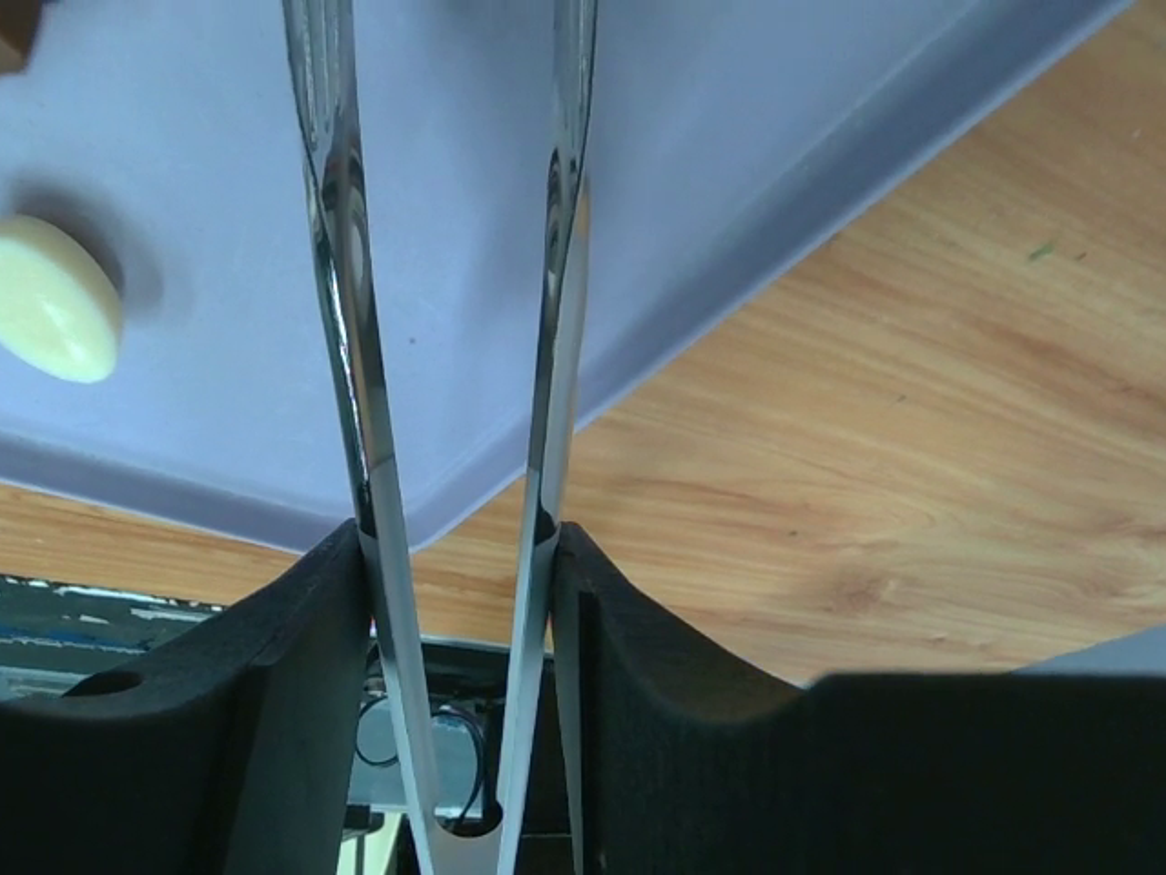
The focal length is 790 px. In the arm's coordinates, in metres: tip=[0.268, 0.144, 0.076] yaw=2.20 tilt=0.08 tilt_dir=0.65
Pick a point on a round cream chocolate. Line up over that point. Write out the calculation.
Round cream chocolate: at (37, 298)
Going straight down, the gripper lands at: (468, 325)
Offset right in the picture ≈ -0.082 m
Offset up in the picture ≈ 0.026 m
Picture right, in the arm's axes = (cos(yaw), sin(yaw)) = (cos(2.20), sin(2.20)) = (-0.589, 0.808)
Picture up, in the arm's axes = (-sin(yaw), cos(yaw)) = (-0.808, -0.589)
Move = offset right × picture right + offset up × picture up = -0.082 × (-0.589, 0.808) + 0.026 × (-0.808, -0.589) = (0.027, -0.082) m
Target = tip + move = (0.268, 0.144) + (0.027, -0.082) = (0.295, 0.062) m
Length of the move = √(0.027² + (-0.082)²) = 0.086 m
Lined up already (within 0.02 m)? 0.086 ≥ 0.02, so no
